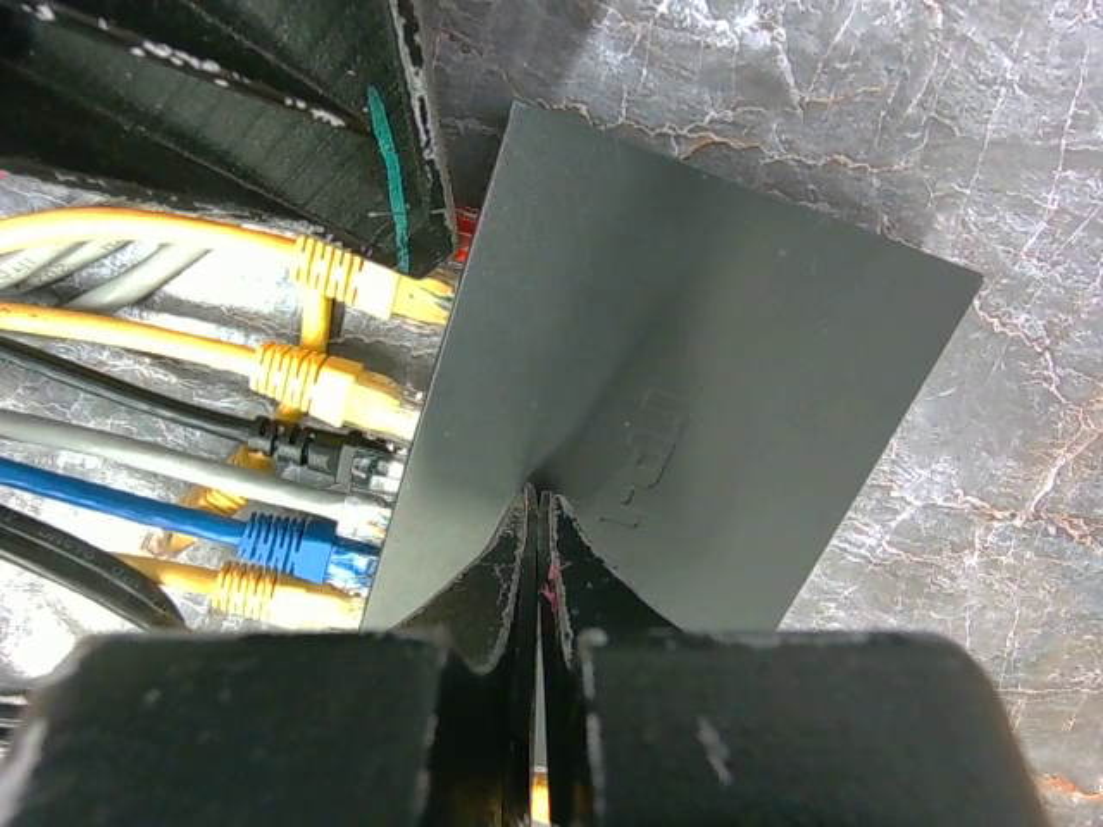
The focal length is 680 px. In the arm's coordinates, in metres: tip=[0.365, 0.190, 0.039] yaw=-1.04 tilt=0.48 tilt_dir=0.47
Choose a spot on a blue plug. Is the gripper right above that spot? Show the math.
Blue plug: at (285, 543)
Spot straight below the gripper: (536, 453)
Error right in the picture ≈ -0.061 m
Error up in the picture ≈ -0.014 m
Picture right, in the arm's axes = (cos(yaw), sin(yaw)) = (cos(-1.04), sin(-1.04)) = (0.506, -0.862)
Picture up, in the arm's axes = (-sin(yaw), cos(yaw)) = (0.862, 0.506)
Move = error right × picture right + error up × picture up = -0.061 × (0.506, -0.862) + (-0.014) × (0.862, 0.506) = (-0.043, 0.045) m
Target = tip + move = (0.365, 0.190) + (-0.043, 0.045) = (0.322, 0.235) m
Length of the move = √((-0.043)² + 0.045²) = 0.062 m
Lined up (within 0.02 m)? 0.062 ≥ 0.02, so no
